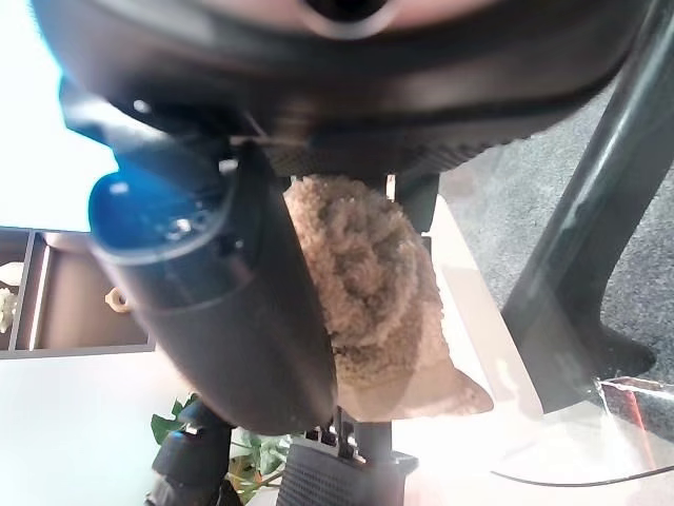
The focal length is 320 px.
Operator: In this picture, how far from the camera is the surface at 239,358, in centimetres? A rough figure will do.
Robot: 8 centimetres
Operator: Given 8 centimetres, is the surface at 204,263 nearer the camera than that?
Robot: yes
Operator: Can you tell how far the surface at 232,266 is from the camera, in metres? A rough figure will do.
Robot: 0.06 metres
